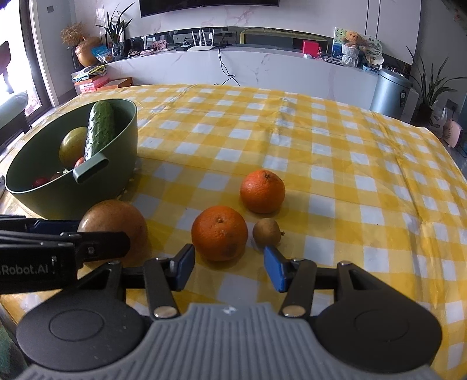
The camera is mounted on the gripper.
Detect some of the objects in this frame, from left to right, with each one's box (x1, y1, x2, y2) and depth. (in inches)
1. green bowl: [5, 99, 137, 220]; 7.2 in
2. yellow-green round fruit: [59, 127, 87, 170]; 9.2 in
3. brown vase: [75, 37, 102, 67]; 58.3 in
4. round brown fruit: [78, 200, 150, 266]; 5.6 in
5. green cucumber: [85, 101, 115, 160]; 8.7 in
6. green potted plant: [96, 2, 134, 61]; 56.1 in
7. orange fruit: [191, 206, 248, 261]; 6.5 in
8. orange fruit: [240, 170, 285, 214]; 7.9 in
9. small brown fruit: [252, 218, 284, 248]; 7.1 in
10. red box: [302, 40, 320, 58]; 51.2 in
11. teddy bear: [345, 31, 362, 47]; 44.2 in
12. gray trash can: [370, 69, 412, 120]; 39.0 in

